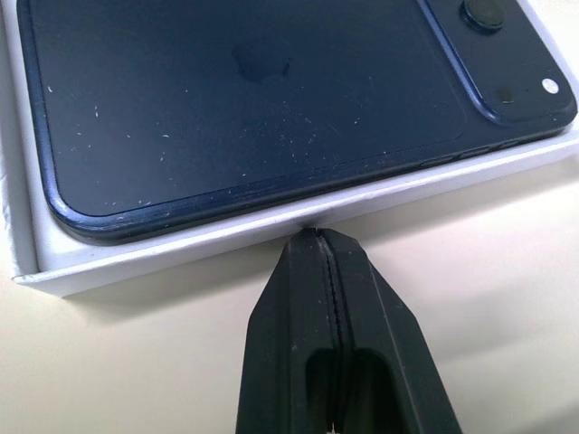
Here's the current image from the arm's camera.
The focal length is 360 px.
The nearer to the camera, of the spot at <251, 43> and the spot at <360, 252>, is the spot at <360, 252>.
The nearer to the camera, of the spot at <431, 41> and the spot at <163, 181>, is the spot at <163, 181>.
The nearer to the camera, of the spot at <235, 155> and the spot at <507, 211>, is the spot at <235, 155>.
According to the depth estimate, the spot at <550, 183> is 14 centimetres from the camera.
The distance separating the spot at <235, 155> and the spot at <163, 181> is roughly 2 centimetres.
